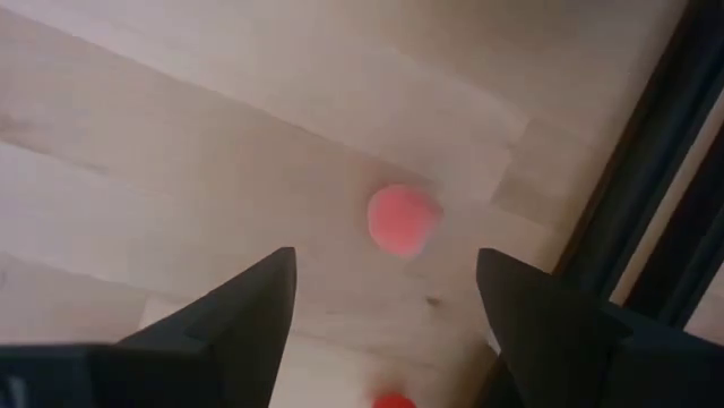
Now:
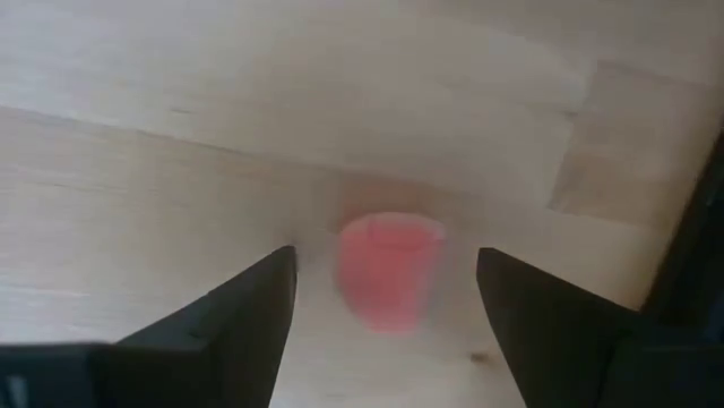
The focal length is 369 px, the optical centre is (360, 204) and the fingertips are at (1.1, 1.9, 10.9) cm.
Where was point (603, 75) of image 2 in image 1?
[534, 124]
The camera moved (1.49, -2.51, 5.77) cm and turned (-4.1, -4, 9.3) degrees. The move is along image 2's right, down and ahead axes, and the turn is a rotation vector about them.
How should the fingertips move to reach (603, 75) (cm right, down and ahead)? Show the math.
In image 1: (534, 124)
Lens distortion: small
With the camera's turn undone = (534, 124) rotated by (4.1, 4, -9.3) degrees = (552, 62)
Shift in x = 552 - 603 = -51 px
Pixels from centre = 552 - 360 = 192 px
Depth = (focal length × move right - pixels from centre × move ahead) / shift = (369 × 1.49 - 192 × 5.77) / (-51) = (549.81 - 1107.84) / (-51) = -558.03 / (-51) = 10.9 cm
Right of the camera ≈ 7.3 cm
Down from the camera ≈ -3.9 cm
Offset = (right, down, depth) - fingertips = (7.3, -3.9, 10.9) - (1.1, 1.9, 10.9) = (6.2, -5.8, 0.0) cm
Between the fingers? no
